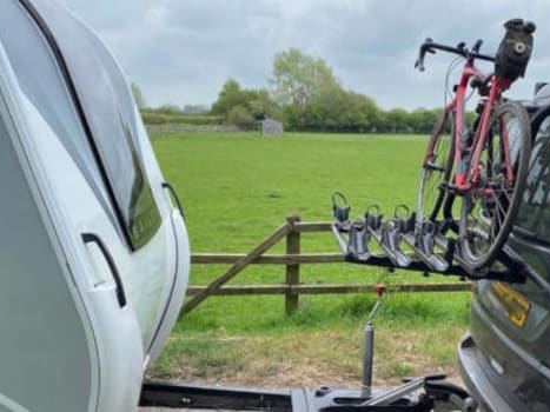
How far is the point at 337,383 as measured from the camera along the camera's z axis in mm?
5103

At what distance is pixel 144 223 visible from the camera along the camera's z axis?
293cm

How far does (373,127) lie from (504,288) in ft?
90.0

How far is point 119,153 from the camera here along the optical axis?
287 cm

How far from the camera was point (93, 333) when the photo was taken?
1924mm

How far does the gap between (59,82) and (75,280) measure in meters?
0.82

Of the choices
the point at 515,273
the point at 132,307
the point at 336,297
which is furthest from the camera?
the point at 336,297

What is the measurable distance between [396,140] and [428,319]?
3458cm

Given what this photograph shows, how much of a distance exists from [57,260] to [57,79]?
2.53 feet

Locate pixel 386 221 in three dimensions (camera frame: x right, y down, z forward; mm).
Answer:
(607, 86, 3591)

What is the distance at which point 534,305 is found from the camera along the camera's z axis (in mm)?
2776

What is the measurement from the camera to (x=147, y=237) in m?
2.94

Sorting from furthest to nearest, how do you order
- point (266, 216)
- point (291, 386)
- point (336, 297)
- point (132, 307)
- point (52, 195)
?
point (266, 216) > point (336, 297) > point (291, 386) > point (132, 307) > point (52, 195)

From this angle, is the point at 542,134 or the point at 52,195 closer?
the point at 52,195

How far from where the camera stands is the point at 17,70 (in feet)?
6.64

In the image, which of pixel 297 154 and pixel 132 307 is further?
pixel 297 154

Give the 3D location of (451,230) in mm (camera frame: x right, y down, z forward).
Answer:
(1061, 145, 3943)

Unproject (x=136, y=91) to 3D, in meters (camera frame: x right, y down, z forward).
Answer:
(-0.95, -0.79, 4.70)

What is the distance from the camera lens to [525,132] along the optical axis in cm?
294

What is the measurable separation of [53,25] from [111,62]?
3.20ft

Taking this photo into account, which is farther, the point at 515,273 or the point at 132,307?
the point at 515,273

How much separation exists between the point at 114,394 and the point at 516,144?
91.4 inches

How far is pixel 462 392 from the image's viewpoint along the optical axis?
3.26m
